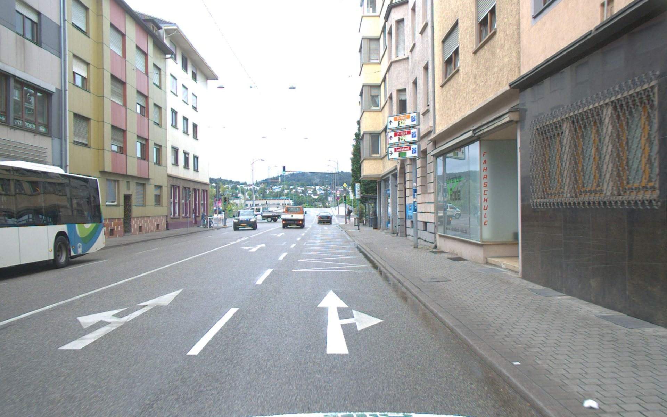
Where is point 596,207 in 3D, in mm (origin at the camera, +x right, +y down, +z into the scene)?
(3805, 33, 8279)

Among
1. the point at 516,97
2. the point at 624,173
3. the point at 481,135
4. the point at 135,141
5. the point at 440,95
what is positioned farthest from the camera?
the point at 135,141

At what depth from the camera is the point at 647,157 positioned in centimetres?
712

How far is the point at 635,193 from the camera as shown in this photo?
7.65m

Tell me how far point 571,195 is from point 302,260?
1032 cm

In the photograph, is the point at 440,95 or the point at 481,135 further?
the point at 440,95

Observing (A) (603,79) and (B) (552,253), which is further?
(B) (552,253)

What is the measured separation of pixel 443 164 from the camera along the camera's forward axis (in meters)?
18.8

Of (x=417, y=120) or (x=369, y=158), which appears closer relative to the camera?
(x=417, y=120)

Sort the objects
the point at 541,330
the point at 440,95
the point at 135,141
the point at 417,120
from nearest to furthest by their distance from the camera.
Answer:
the point at 541,330
the point at 440,95
the point at 417,120
the point at 135,141

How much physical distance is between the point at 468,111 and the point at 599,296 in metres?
8.47

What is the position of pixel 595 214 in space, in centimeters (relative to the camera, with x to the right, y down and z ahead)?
(388, 13, 849)

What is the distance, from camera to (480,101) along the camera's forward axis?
14647 mm

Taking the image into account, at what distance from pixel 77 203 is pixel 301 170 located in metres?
45.8

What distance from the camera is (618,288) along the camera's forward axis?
7831 millimetres

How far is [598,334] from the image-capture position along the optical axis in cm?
683

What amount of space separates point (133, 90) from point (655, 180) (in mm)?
35581

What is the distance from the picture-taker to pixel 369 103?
129 ft

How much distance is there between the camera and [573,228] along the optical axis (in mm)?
9380

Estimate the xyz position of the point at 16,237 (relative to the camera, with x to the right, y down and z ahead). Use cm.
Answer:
(-813, 77, 1413)

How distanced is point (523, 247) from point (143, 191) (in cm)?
3388

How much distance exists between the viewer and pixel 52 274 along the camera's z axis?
51.5ft

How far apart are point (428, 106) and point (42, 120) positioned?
62.0ft
